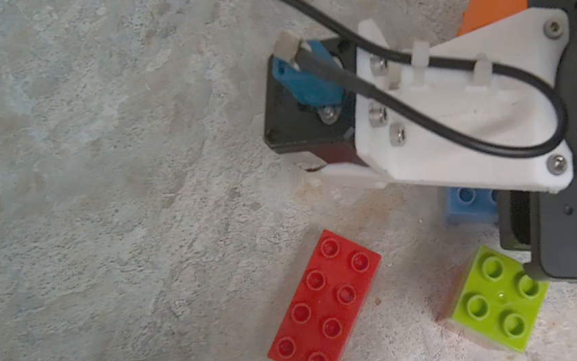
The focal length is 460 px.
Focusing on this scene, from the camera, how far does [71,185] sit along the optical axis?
27.6 centimetres

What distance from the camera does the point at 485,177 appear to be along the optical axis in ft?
0.40

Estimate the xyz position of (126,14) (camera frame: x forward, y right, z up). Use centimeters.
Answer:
(29.9, -8.2, 8.3)

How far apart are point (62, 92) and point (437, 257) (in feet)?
0.71

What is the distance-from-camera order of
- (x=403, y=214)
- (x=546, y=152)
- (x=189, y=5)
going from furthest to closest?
(x=189, y=5)
(x=403, y=214)
(x=546, y=152)

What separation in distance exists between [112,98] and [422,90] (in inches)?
7.91

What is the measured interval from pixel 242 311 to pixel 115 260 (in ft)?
0.23

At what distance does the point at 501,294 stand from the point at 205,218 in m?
0.15

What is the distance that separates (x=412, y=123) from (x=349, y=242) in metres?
0.10

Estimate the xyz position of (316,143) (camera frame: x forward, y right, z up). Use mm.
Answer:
(150, 10, 10)

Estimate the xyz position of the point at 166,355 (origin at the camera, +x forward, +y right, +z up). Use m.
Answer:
(0.240, -0.057, -0.082)

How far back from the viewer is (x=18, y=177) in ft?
0.93

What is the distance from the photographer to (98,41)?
11.70 inches

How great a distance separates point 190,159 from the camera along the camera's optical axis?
26.7cm

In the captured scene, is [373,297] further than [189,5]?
No

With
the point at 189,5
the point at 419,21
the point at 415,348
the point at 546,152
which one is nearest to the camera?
the point at 546,152

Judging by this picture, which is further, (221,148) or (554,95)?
(221,148)

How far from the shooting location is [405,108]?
118 millimetres

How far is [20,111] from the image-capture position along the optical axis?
0.962ft

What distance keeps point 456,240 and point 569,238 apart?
0.351ft

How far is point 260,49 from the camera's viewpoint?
0.28 m

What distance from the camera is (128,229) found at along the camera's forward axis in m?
0.26

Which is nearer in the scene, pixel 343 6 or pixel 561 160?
pixel 561 160
